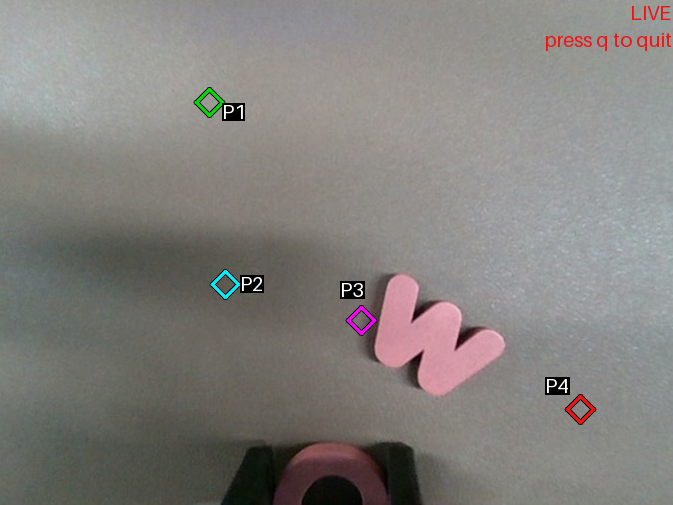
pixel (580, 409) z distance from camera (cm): 14.9
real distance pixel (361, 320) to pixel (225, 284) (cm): 4.1
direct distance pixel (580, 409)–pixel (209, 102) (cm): 13.9
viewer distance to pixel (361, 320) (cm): 15.7
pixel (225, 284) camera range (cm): 16.1
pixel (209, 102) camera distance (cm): 16.3
